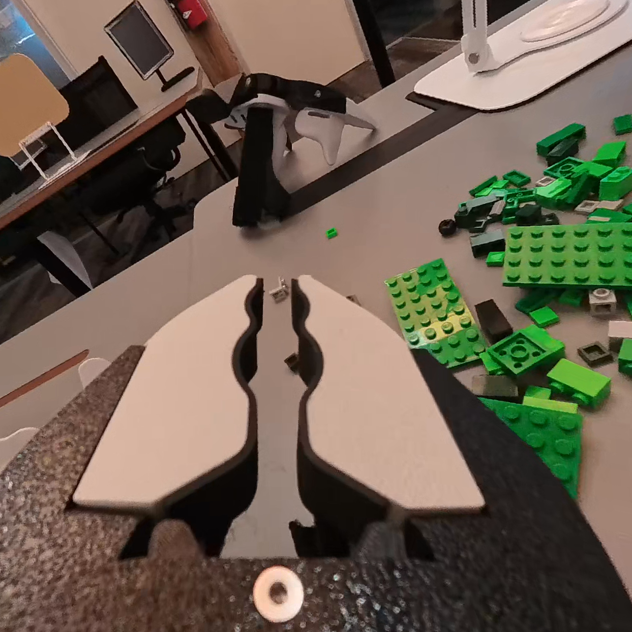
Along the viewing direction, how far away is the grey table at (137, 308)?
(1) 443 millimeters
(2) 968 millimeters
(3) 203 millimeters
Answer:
(1)
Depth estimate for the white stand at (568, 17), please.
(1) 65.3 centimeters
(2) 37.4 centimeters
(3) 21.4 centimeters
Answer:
(2)
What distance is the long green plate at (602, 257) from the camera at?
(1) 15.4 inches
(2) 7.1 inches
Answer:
(2)
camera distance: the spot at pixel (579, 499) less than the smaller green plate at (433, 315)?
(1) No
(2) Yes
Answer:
(2)
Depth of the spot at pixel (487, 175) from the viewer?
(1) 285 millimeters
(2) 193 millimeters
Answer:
(1)
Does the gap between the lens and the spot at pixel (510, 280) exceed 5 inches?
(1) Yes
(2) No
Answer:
(1)
